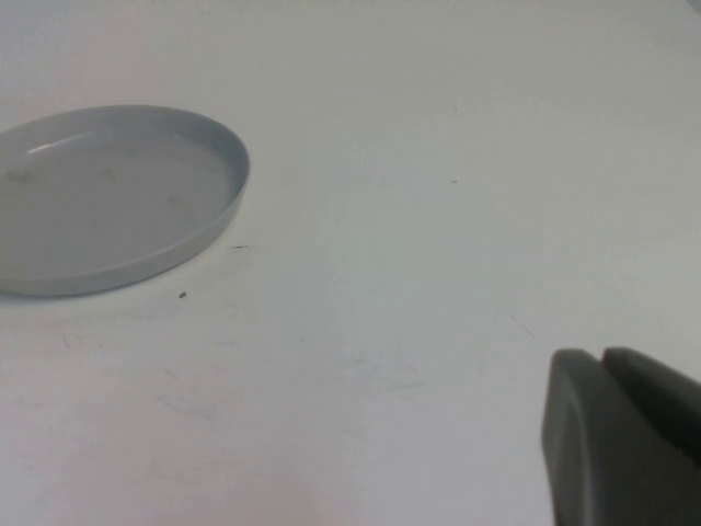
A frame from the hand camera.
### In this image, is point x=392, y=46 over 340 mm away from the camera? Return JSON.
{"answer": true}

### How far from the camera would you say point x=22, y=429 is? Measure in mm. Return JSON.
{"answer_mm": 282}

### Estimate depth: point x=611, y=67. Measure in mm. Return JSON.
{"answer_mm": 575}

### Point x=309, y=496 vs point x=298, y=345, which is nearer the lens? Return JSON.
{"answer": "point x=309, y=496"}

